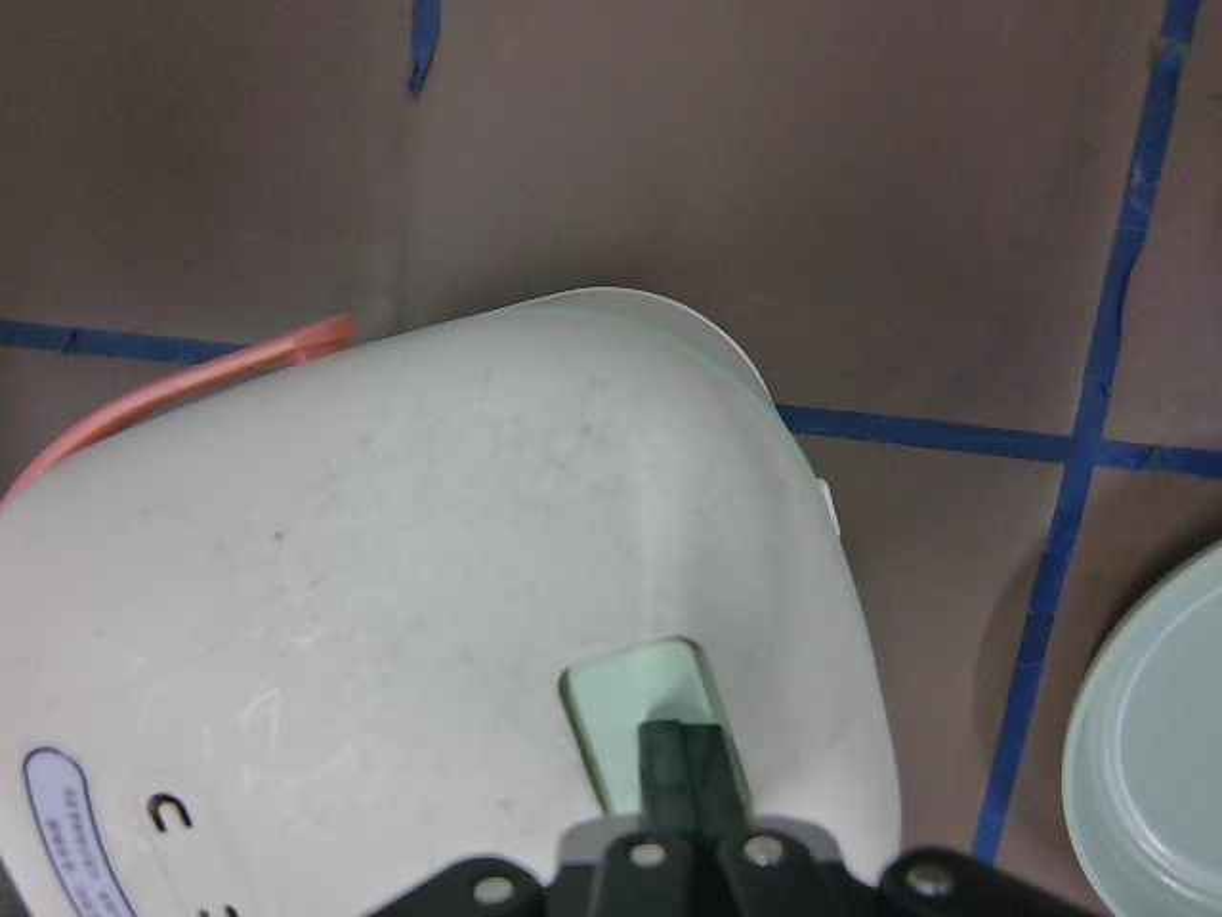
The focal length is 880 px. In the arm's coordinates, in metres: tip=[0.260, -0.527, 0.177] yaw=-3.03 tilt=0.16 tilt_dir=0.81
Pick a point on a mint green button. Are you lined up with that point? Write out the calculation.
Mint green button: at (621, 713)
Going straight down, the gripper lands at: (705, 522)
Gap right in the picture ~ -0.010 m
Gap up in the picture ~ 0.015 m, ignoring height (the point only appears below the landing spot because of the viewpoint)
Picture right, in the arm's axes = (cos(yaw), sin(yaw)) = (cos(-3.03), sin(-3.03)) = (-0.994, -0.111)
Picture up, in the arm's axes = (-sin(yaw), cos(yaw)) = (0.111, -0.994)
Move = gap right * picture right + gap up * picture up = -0.010 * (-0.994, -0.111) + 0.015 * (0.111, -0.994) = (0.012, -0.014) m
Goal = tip + move = (0.260, -0.527) + (0.012, -0.014) = (0.272, -0.541) m
Length of the move = sqrt(0.012**2 + (-0.014)**2) = 0.018 m
Lined up (within 0.02 m)? 0.018 < 0.02, so yes
